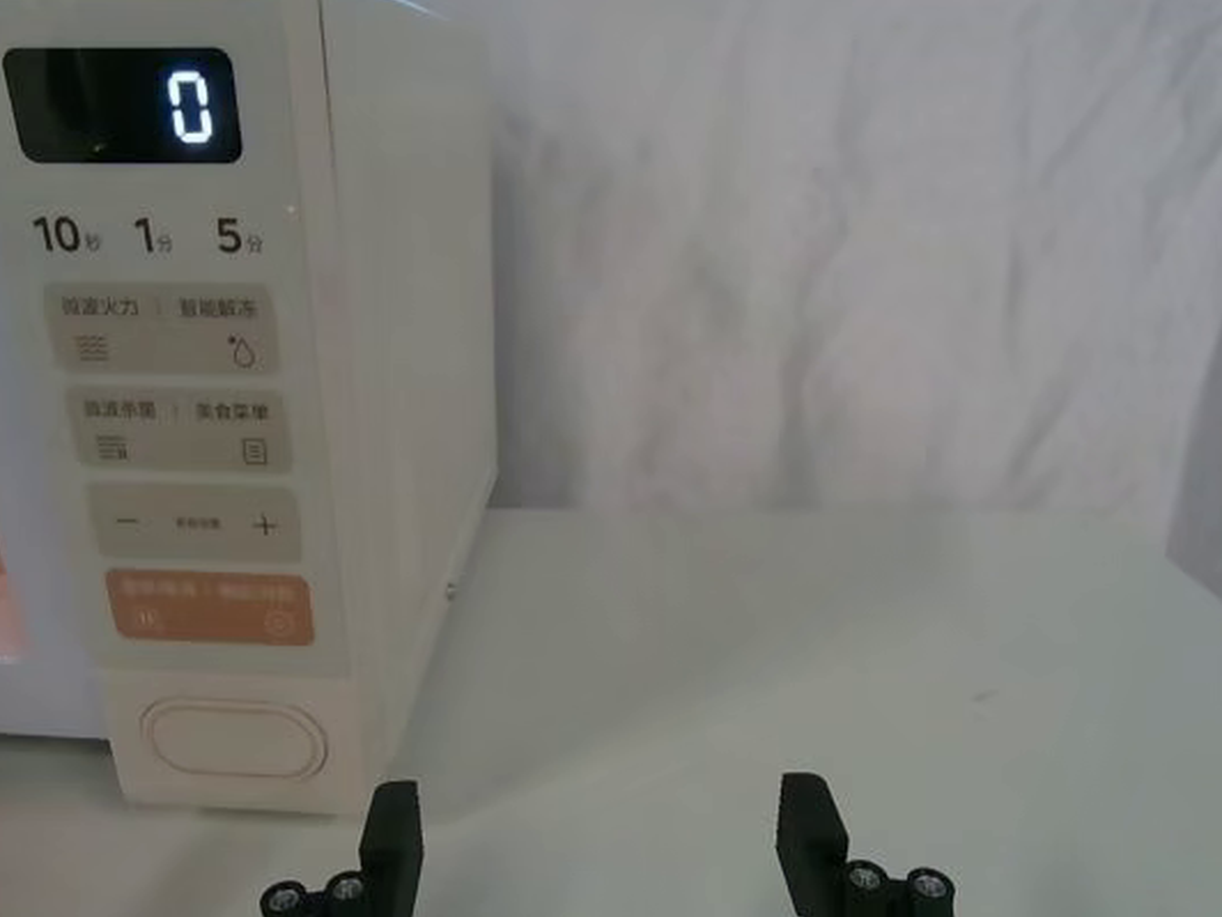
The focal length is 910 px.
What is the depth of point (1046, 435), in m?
0.58
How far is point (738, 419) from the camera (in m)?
0.59
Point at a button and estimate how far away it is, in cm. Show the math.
Location: (214, 738)
Opposite edges: (142, 733), (326, 744)
Apparent size = √((326 - 142)² + (744 - 733)²) = 184 px
Actual size ≈ 5.7 cm
Depth = focal length × actual size / apparent size = 910 × 5.7 / 184 = 28.2 cm
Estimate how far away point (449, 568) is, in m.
0.39
